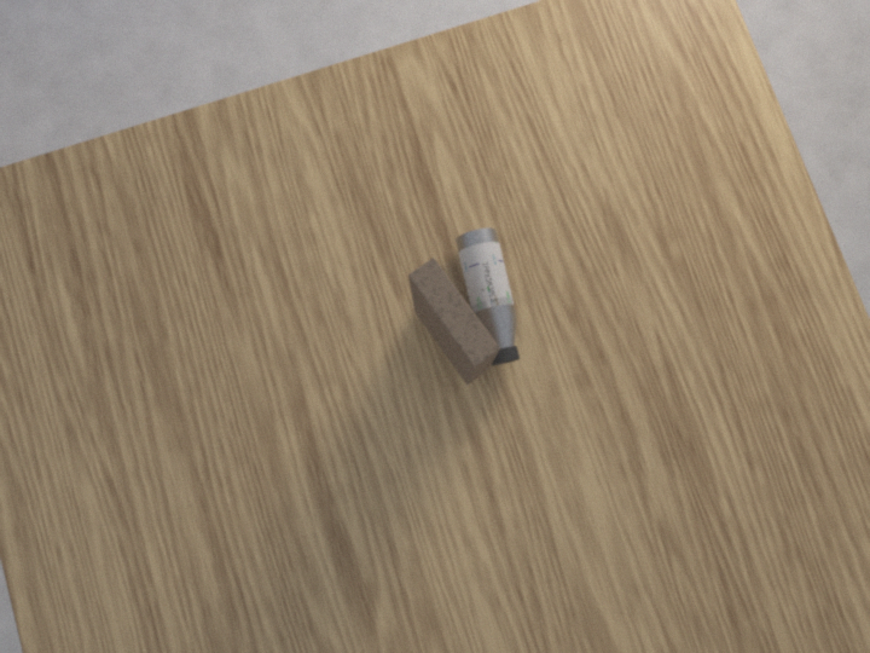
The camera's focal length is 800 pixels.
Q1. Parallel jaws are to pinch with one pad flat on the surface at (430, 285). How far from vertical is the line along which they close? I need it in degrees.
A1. 0

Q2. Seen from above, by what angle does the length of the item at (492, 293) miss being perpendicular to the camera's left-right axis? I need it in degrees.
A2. 11

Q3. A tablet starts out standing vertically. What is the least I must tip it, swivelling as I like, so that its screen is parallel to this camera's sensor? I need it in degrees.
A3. 81

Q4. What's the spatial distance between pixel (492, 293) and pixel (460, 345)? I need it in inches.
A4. 6.1

